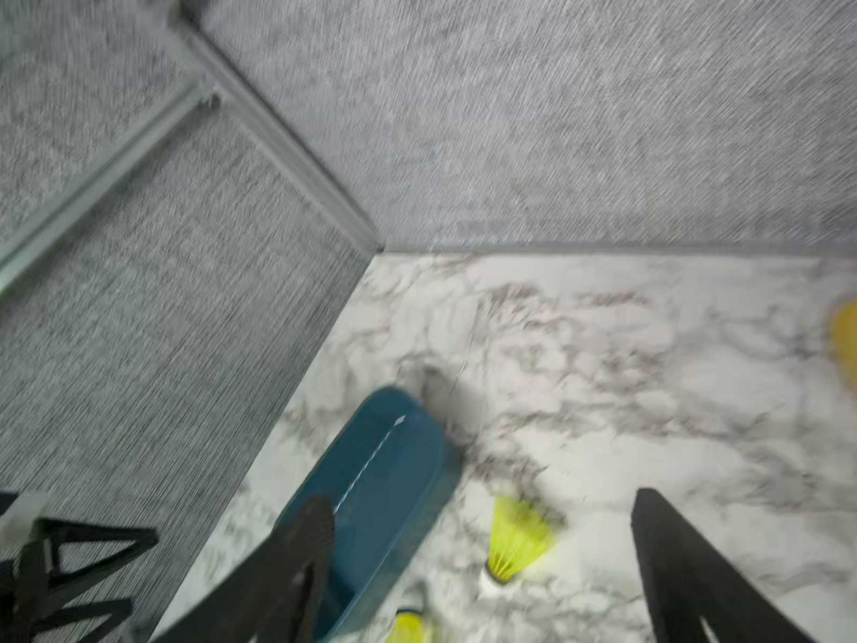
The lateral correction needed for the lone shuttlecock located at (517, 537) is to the right.
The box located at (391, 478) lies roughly 43.3 cm from the fingertips.
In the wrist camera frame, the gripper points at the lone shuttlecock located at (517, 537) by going down.
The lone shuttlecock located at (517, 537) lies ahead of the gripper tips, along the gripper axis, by 14.7 cm.
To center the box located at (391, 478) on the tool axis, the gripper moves 12.1 cm to the left and 31.3 cm down.
